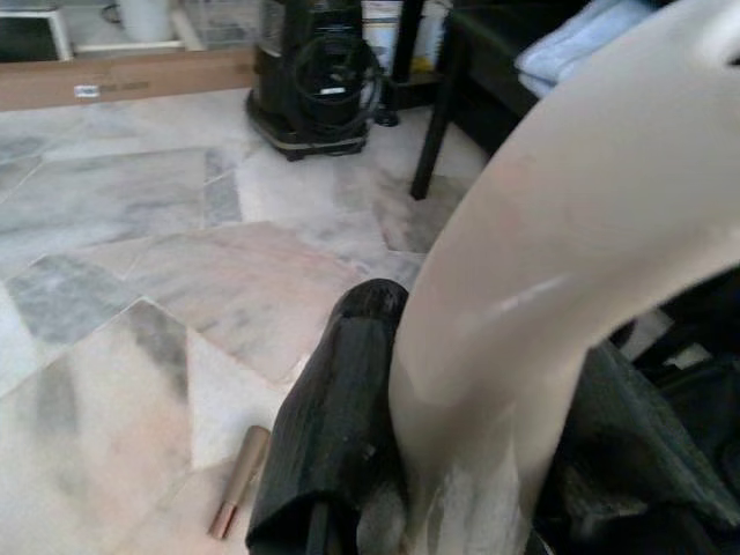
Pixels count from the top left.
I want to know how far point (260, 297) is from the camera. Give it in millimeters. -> The range from the camera to point (260, 297) is 869 mm.
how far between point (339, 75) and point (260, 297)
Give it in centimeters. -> Measured point to point, point (339, 75) and point (260, 297) are 51.4 cm apart.
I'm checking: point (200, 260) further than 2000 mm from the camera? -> Nope
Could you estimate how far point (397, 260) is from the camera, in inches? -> Point (397, 260) appears at a camera distance of 38.6 in.
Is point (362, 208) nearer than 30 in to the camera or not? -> Nope
